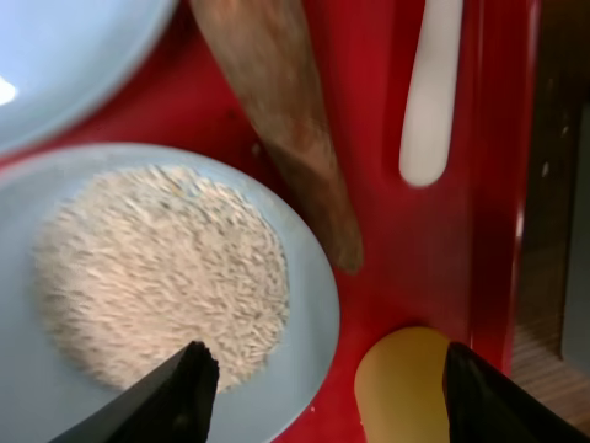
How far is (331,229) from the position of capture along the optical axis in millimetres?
155

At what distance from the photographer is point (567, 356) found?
0.736 ft

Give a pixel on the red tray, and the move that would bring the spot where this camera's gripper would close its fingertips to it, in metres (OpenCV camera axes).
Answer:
[391,247], offset (0.037, -0.022, 0.085)

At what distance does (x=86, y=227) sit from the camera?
0.142m

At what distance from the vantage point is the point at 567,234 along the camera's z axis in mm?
199

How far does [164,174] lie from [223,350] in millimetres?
72

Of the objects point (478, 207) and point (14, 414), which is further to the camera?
point (478, 207)

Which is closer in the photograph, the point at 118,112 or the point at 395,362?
the point at 118,112

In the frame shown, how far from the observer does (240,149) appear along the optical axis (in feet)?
0.498

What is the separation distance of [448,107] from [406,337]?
0.108m

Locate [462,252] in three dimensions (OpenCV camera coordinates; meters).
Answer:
(0.082, 0.015, 0.188)

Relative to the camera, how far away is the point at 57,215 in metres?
0.139

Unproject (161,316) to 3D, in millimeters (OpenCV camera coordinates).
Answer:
(-50, 36, 157)

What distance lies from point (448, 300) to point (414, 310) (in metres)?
0.018

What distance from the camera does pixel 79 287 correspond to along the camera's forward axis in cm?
14.9

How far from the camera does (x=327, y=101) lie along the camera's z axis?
0.153 metres

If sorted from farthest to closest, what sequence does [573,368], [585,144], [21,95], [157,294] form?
[573,368] → [585,144] → [157,294] → [21,95]

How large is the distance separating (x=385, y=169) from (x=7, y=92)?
13.3 centimetres
